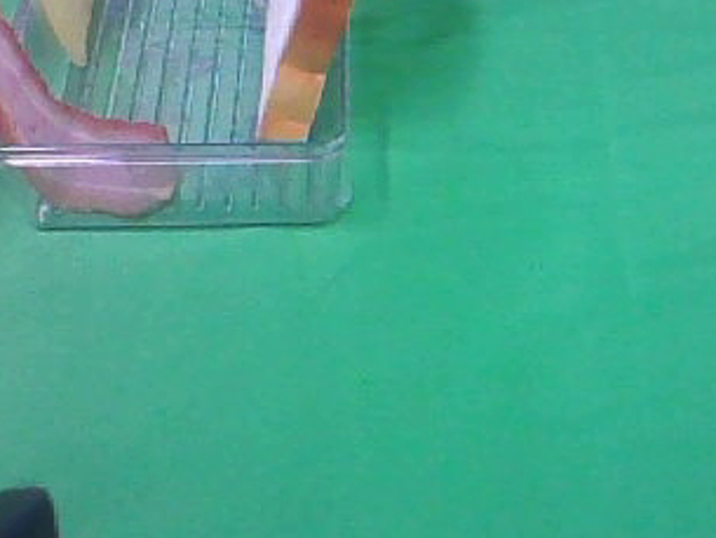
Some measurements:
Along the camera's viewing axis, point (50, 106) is 44.9 centimeters out.
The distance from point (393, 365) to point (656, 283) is 10.7 centimeters.
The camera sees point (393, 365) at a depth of 42.2 centimeters.
